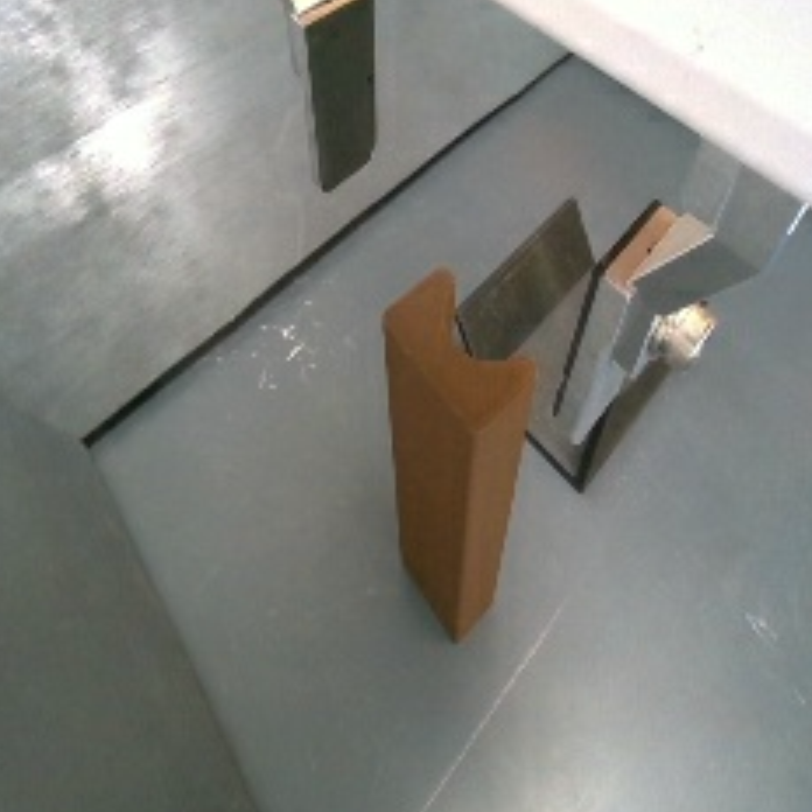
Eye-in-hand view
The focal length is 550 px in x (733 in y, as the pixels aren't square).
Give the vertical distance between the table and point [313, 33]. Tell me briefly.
It's 22.7 cm up.

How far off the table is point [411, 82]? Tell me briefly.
It's 4.2 cm up.

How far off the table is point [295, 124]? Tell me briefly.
It's 5.6 cm up.

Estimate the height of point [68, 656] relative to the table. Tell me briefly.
It's 4.8 cm up.

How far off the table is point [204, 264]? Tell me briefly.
Its height is 3.3 cm.

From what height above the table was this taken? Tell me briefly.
The camera is at 28.8 cm.

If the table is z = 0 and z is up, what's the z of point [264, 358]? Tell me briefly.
Its height is 0.0 cm.

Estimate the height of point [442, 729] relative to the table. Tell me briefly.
Its height is 0.0 cm.

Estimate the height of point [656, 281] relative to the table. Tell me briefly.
It's 21.6 cm up.

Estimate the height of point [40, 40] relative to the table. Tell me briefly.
Its height is 12.5 cm.

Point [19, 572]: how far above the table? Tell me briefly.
It's 5.3 cm up.

